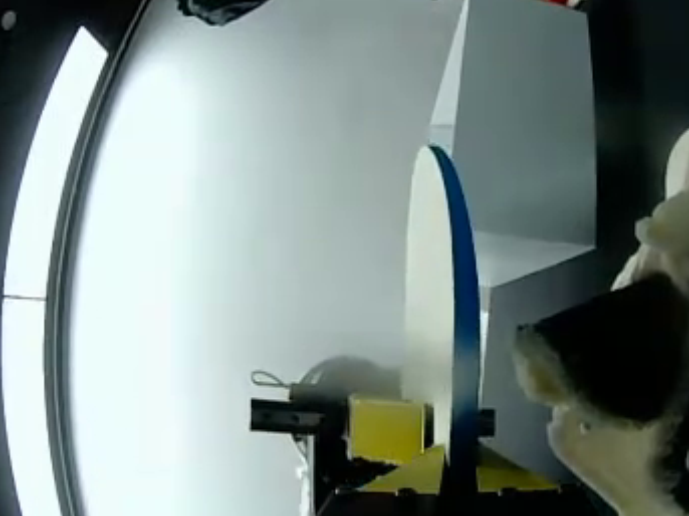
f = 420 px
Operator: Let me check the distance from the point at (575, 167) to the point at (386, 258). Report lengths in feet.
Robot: Between the point at (575, 167) and the point at (386, 258), the distance is 4 ft.
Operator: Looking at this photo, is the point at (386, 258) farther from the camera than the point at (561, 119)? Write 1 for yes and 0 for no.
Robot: 1
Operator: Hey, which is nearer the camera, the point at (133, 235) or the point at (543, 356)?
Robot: Looking at the point at (133, 235) and the point at (543, 356), what sits nearer the lens is the point at (543, 356).
